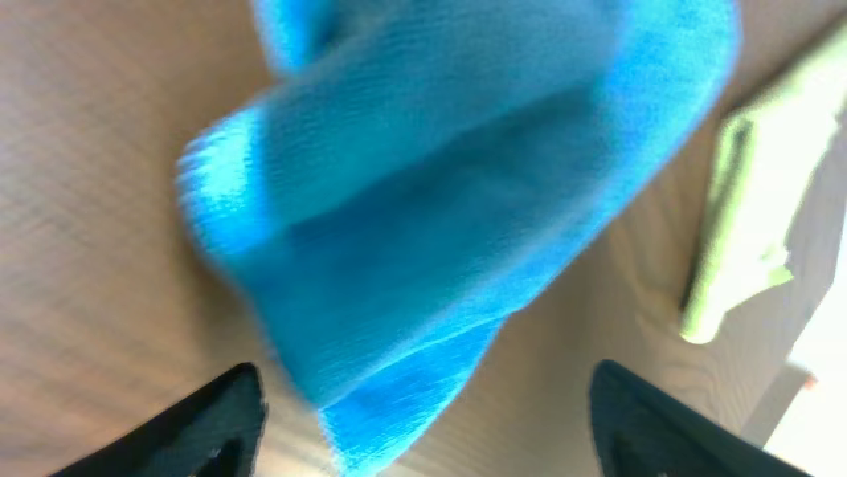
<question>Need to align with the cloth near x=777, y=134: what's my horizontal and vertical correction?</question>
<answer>217 millimetres right, 20 millimetres up</answer>
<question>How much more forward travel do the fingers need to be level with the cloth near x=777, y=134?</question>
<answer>About 191 millimetres</answer>
